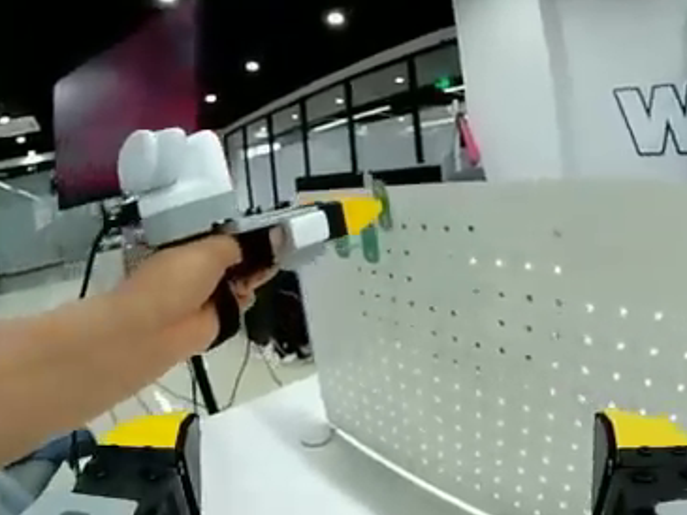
Of point (61, 220) and point (640, 249), the one in front from the camera's view is point (640, 249).
Comparing how far point (669, 343) and point (223, 361) are from the camera, the nearer is point (669, 343).
Point (149, 138) has a depth from the camera of 8.5 in.
From the viewpoint, point (524, 36) is farther than point (149, 487) by approximately 80.3 in.
Measured in 3D, the distance from point (61, 220) to point (223, 361) is 178.1 in.
